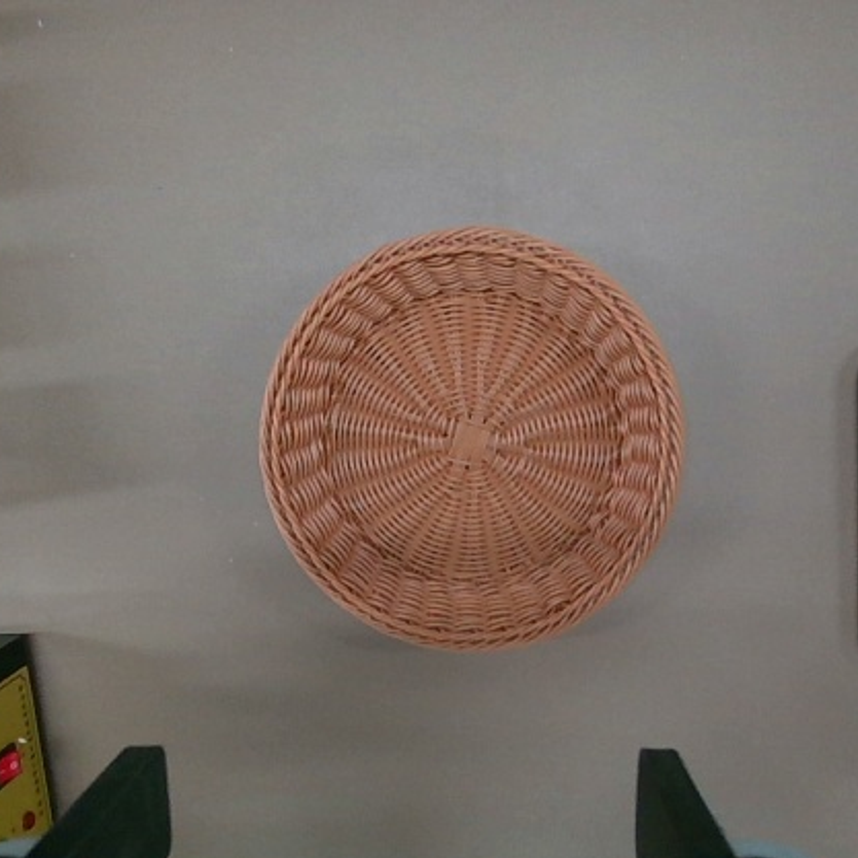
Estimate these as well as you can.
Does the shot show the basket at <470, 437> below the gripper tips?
no

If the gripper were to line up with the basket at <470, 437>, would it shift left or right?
right

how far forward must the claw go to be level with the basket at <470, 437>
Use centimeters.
approximately 44.2 cm

